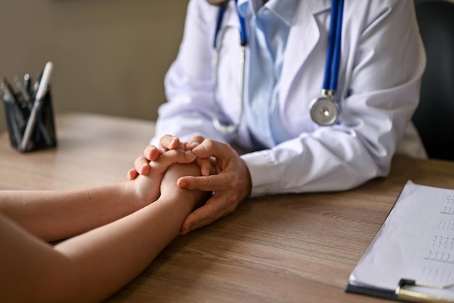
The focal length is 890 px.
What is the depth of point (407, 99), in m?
1.323
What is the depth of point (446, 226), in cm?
113.5
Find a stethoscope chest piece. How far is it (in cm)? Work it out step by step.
Position in the image: (324, 110)
Endpoints: (317, 98), (331, 124)
Size in the image = sqrt((331 - 317)**2 + (124 - 98)**2) = 30 px
Actual size ~ 4.4 cm
Distance = focal length * actual size / size in the image = 890 * 4.4 / 30 = 130.5 cm
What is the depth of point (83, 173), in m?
1.352
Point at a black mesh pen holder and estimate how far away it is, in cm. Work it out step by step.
Position in the image: (36, 129)
Endpoints: (15, 96), (44, 147)
Size in the image = sqrt((44 - 15)**2 + (147 - 96)**2) = 59 px
Actual size ~ 9.7 cm
Distance = focal length * actual size / size in the image = 890 * 9.7 / 59 = 146.3 cm
